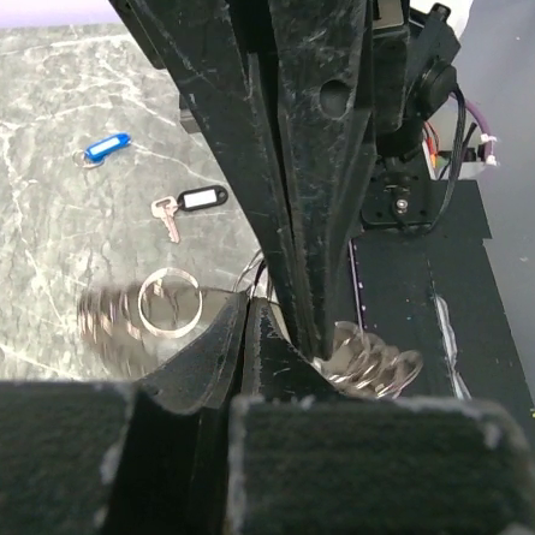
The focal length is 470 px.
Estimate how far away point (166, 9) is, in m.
0.094
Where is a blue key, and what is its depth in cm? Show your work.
Pixel: (101, 148)
Opposite edges: (86, 158), (129, 136)
Span in pixels = √((129 - 86)² + (158 - 136)²) = 48 px
Real span ≈ 4.9 cm
Distance = focal length × real span / span in pixels = 470 × 4.9 / 48 = 48.0 cm
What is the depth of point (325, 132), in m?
0.109
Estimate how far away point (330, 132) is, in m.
0.109
